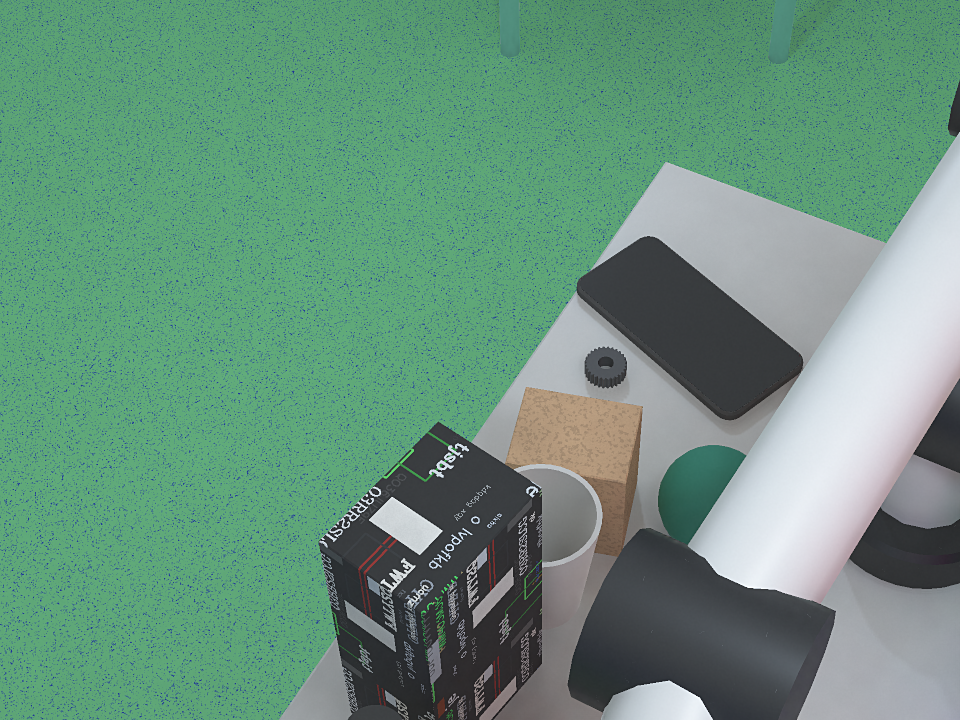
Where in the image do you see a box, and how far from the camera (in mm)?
(439,584), 823 mm

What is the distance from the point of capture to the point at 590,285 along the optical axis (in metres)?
1.168

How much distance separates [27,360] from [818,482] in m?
1.556

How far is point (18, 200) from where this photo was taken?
2.307m

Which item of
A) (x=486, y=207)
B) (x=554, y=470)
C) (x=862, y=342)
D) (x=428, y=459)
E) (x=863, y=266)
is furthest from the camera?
(x=486, y=207)

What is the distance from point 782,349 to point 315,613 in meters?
0.906

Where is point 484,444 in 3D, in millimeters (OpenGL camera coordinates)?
(3, -54, -1098)

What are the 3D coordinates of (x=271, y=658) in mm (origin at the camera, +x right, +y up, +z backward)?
(-226, -324, -1867)

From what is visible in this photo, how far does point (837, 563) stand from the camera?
2.480 ft

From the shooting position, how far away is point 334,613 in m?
0.893

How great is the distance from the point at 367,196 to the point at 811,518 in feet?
5.250

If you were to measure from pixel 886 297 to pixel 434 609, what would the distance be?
0.845 ft

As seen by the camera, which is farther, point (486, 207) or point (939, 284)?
point (486, 207)

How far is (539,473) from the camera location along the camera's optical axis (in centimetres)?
98.3

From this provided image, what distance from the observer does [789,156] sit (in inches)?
91.17

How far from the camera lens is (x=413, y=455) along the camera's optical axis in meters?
0.870

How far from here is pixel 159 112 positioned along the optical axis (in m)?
2.405

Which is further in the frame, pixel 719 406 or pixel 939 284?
pixel 719 406
